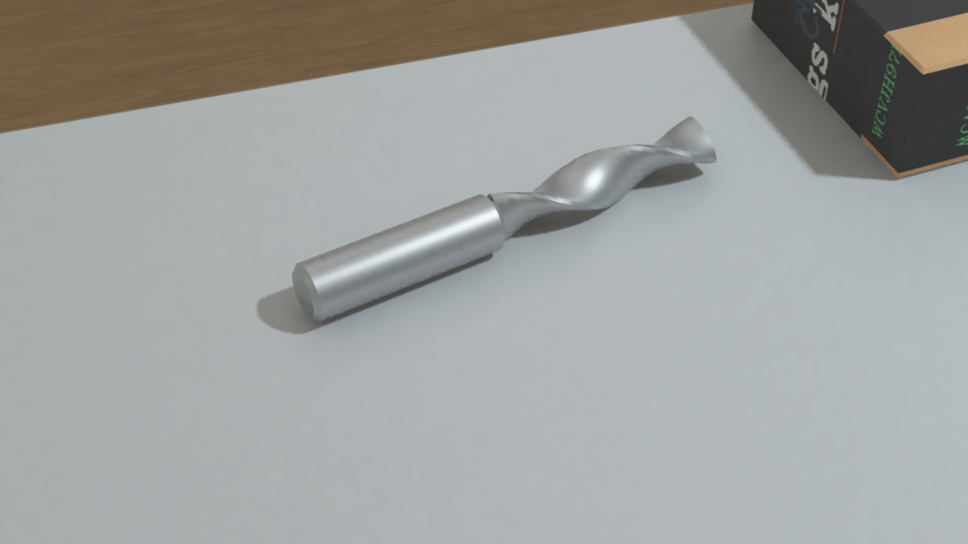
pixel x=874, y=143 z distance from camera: 13.5 in
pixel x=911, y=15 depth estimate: 13.1 in
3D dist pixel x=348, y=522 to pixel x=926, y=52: 6.3 in
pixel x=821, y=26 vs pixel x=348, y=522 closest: pixel x=348, y=522
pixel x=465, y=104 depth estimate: 14.1 in
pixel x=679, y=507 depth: 10.7 in
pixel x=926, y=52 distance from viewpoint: 12.7 in
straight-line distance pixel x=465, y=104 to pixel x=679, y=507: 5.0 in
